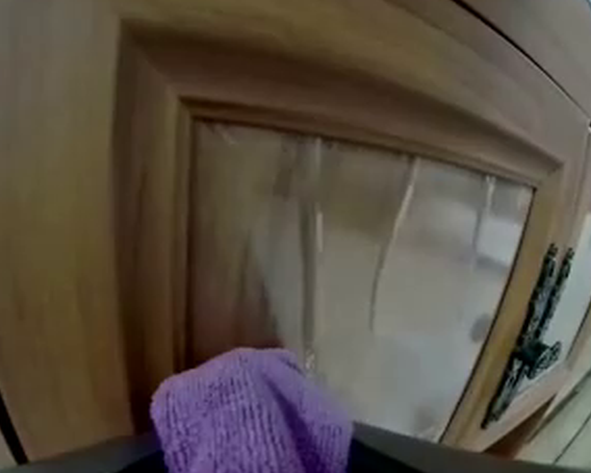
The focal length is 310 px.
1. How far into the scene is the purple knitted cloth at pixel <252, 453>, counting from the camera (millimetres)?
60 mm
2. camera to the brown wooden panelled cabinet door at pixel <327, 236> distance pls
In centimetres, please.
9.5 cm
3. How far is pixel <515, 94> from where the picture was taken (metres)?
0.108 m
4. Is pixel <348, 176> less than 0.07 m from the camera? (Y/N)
N
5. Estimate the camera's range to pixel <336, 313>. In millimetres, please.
106 mm
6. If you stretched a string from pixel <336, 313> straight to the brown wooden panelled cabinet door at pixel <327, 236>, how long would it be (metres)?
0.029 m
